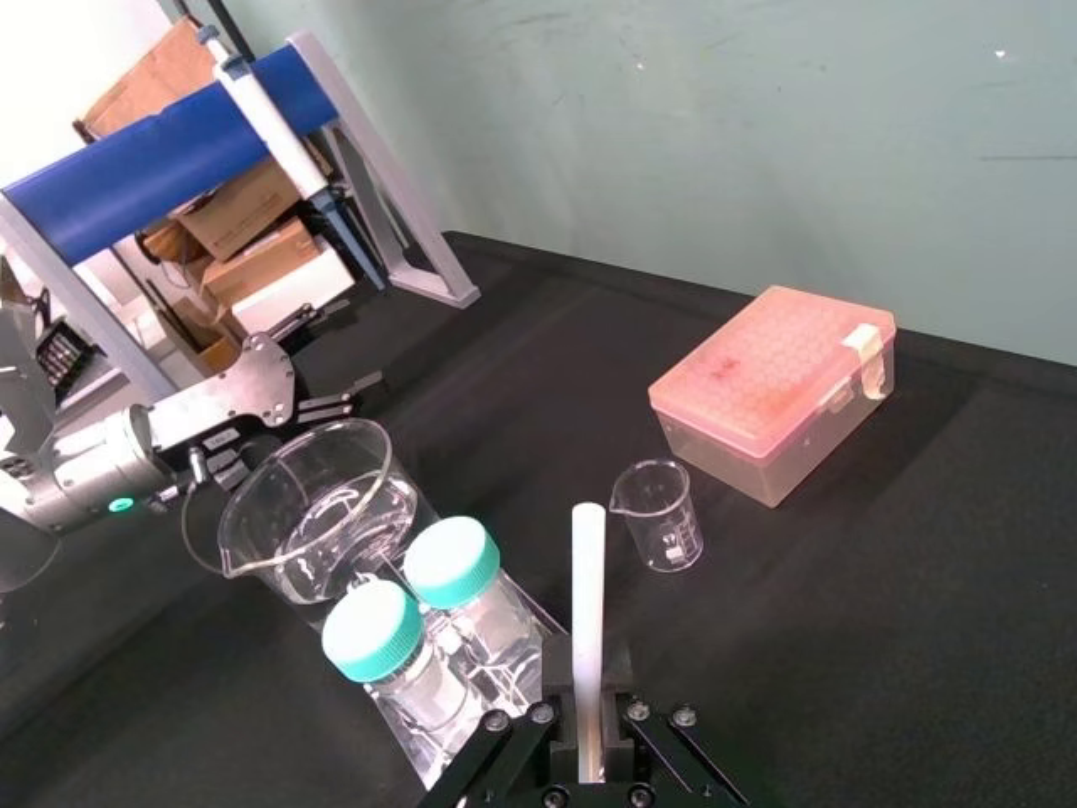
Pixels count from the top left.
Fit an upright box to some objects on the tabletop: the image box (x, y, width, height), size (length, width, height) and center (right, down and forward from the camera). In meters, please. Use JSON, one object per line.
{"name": "pink plastic box", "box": [650, 286, 245, 221], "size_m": [0.117, 0.079, 0.056], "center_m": [0.137, -0.004, 0.380]}
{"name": "small glass beaker", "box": [609, 460, 93, 112], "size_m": [0.040, 0.036, 0.049], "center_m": [0.064, 0.061, 0.348]}

